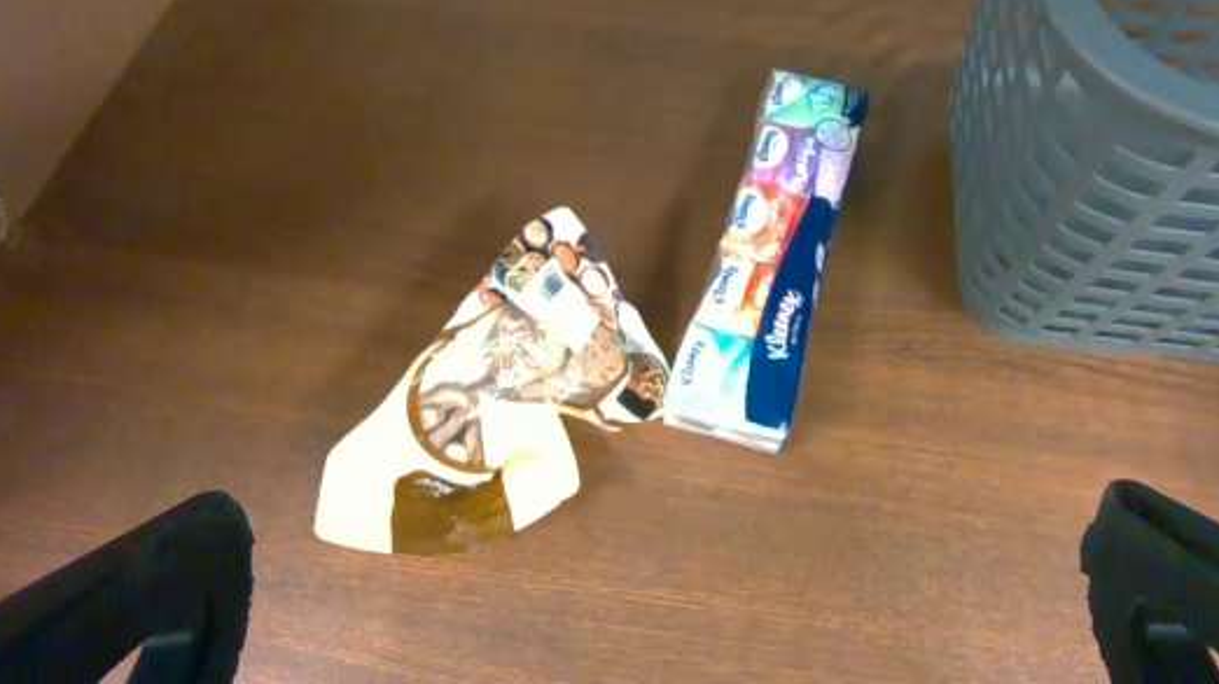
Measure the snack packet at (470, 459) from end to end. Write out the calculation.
Real size ≈ 19.1 cm
Edge pixels: (391, 552), (616, 290)
Size in pixels = √((616 - 391)² + (552 - 290)²) = 345 px
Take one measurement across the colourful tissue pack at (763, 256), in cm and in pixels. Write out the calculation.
Real size ≈ 6.4 cm
Edge pixels: (721, 245), (820, 272)
Size in pixels = √((820 - 721)² + (272 - 245)²) = 103 px
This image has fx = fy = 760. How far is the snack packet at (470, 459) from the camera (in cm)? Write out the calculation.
Distance = focal length · real size / size in pixels = 760 · 19.1 / 345 = 42.1 cm
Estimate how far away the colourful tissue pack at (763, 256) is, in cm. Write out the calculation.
Distance = focal length · real size / size in pixels = 760 · 6.4 / 103 = 47.2 cm
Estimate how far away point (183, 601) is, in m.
0.08
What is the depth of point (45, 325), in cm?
51.4
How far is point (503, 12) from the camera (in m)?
0.66
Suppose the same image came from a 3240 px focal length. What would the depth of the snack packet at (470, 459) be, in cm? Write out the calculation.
Distance = focal length · real size / size in pixels = 3240 · 19.1 / 345 = 179.4 cm
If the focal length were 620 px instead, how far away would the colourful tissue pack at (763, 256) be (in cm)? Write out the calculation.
Distance = focal length · real size / size in pixels = 620 · 6.4 / 103 = 38.5 cm
